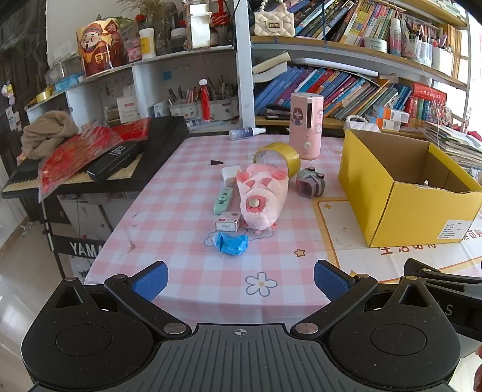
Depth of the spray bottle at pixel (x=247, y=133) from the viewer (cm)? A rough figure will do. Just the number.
68

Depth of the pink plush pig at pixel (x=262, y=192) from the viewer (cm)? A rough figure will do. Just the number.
33

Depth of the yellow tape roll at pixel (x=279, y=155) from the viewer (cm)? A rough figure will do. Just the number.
41

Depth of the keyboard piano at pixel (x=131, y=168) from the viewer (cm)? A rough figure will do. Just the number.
55

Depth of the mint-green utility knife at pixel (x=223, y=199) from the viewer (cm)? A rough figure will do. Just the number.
40

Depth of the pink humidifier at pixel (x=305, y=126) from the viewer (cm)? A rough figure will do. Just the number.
51

